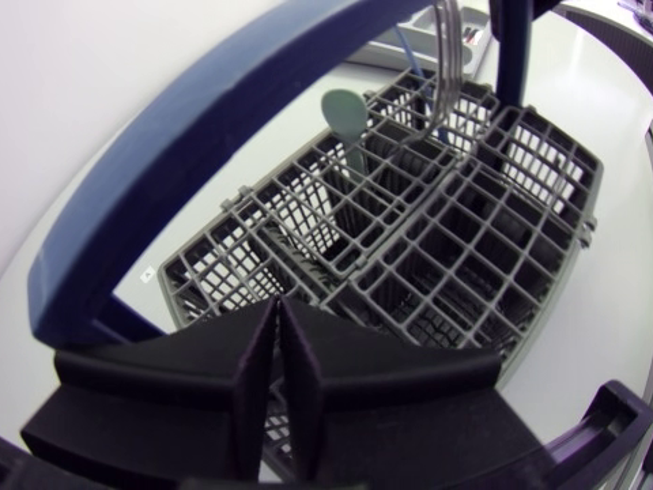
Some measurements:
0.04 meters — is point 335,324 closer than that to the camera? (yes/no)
no
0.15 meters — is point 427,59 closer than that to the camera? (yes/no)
no
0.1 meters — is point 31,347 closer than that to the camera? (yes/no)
no
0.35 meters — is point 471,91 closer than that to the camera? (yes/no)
yes
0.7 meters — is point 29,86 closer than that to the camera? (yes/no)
yes
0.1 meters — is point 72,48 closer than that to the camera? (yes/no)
no
